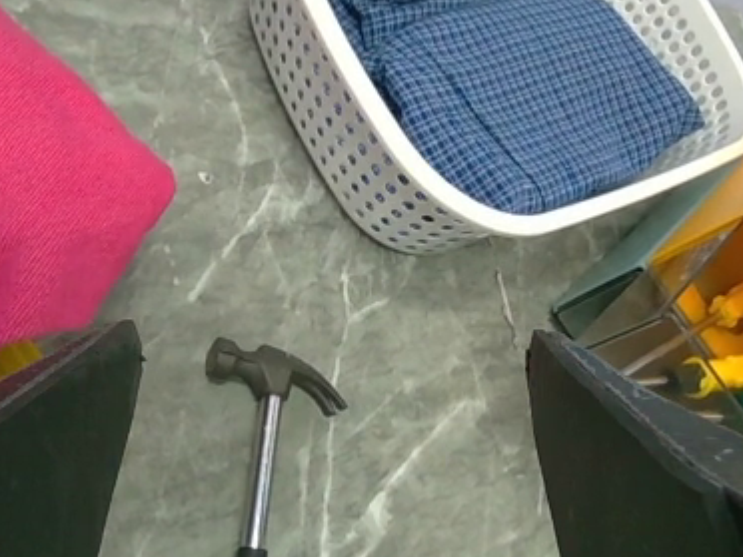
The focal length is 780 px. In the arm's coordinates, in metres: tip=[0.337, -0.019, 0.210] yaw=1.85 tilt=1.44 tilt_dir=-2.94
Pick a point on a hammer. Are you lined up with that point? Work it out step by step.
Hammer: pixel (250, 548)
Going straight down, the gripper lands at: (93, 523)
Error right in the image ≈ 0.061 m
Error up in the image ≈ -0.004 m
Image right, in the arm's axes = (cos(yaw), sin(yaw)) = (cos(1.85), sin(1.85)) = (-0.276, 0.961)
Image up, in the arm's axes = (-sin(yaw), cos(yaw)) = (-0.961, -0.276)
Move = error right × image right + error up × image up = 0.061 × (-0.276, 0.961) + (-0.004) × (-0.961, -0.276) = (-0.013, 0.060) m
New position = tip + move = (0.337, -0.019) + (-0.013, 0.060) = (0.324, 0.041) m
Length of the move = √((-0.013)² + 0.060²) = 0.061 m
Lined up (within 0.02 m)? 0.061 ≥ 0.02, so no
